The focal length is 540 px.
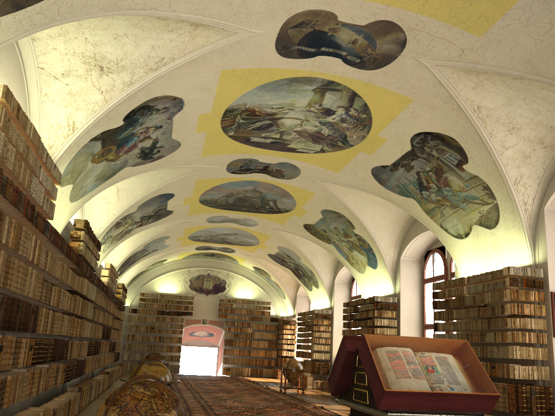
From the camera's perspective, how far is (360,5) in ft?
30.4

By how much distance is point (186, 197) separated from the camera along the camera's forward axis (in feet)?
67.0

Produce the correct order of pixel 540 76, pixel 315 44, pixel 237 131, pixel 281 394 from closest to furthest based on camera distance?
pixel 540 76 → pixel 315 44 → pixel 237 131 → pixel 281 394

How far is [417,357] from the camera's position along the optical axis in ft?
18.8

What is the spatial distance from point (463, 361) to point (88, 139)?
27.9 ft

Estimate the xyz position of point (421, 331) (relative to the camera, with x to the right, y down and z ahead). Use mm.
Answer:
(5206, 4463, 19518)

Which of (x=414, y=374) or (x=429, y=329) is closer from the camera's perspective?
(x=414, y=374)

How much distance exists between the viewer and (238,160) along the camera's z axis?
17.0m

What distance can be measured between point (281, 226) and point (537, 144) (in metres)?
14.0

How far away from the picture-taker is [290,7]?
9.27 meters

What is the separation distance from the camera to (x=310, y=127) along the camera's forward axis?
46.9 ft

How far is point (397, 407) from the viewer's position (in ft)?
17.5

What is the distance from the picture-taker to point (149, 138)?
13263 millimetres

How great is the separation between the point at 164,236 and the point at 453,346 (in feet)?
71.5

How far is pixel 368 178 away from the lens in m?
16.4

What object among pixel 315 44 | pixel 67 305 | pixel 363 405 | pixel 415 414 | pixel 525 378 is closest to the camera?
pixel 415 414

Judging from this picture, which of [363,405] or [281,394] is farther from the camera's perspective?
[281,394]

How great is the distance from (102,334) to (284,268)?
12621 mm

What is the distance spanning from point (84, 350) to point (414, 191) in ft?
35.6

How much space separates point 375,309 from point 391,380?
14.7 meters

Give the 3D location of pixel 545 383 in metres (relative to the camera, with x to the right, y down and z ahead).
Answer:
(5.91, 3.88, 11.84)

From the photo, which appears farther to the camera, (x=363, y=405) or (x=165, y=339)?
(x=165, y=339)

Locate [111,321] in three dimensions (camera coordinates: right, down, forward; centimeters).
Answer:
(-747, 512, 2441)
